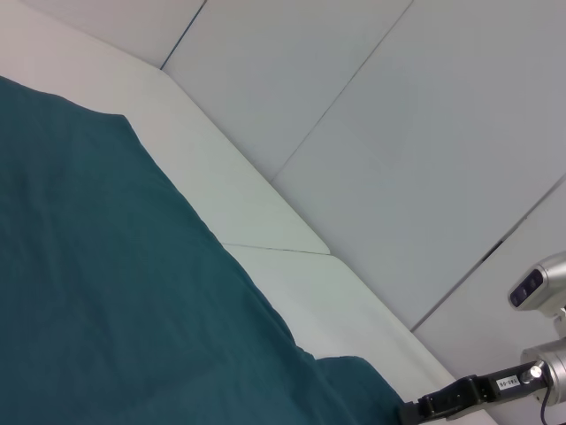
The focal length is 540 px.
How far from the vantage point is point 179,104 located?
1.058 metres

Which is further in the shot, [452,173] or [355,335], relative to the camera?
[452,173]

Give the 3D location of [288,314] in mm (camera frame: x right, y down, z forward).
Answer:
(13, 114, 624)

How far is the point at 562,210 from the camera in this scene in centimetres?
79.1

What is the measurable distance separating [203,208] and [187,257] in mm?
154

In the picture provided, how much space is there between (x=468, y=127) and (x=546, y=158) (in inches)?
4.93

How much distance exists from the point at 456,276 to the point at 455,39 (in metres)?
0.386

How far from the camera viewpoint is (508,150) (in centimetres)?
83.4

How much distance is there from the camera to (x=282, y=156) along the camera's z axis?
1.035 metres

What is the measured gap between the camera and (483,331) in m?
0.827

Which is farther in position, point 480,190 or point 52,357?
point 480,190

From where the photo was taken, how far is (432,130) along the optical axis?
89.4cm

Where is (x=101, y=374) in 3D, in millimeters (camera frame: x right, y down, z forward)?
(-116, 105, 360)

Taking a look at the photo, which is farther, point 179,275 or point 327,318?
point 327,318

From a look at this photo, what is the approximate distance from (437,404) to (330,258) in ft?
1.278

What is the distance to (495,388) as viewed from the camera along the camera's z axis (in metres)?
0.512

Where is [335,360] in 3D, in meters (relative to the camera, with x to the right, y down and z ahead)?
(0.065, 0.160, 0.598)

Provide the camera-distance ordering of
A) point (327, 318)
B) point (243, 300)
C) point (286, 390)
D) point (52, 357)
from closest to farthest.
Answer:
point (52, 357)
point (286, 390)
point (243, 300)
point (327, 318)

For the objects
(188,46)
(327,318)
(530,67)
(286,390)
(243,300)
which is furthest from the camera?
(188,46)

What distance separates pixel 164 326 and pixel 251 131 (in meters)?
0.683

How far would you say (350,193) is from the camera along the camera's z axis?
3.141 ft

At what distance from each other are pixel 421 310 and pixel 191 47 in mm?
724

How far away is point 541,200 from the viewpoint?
808 mm
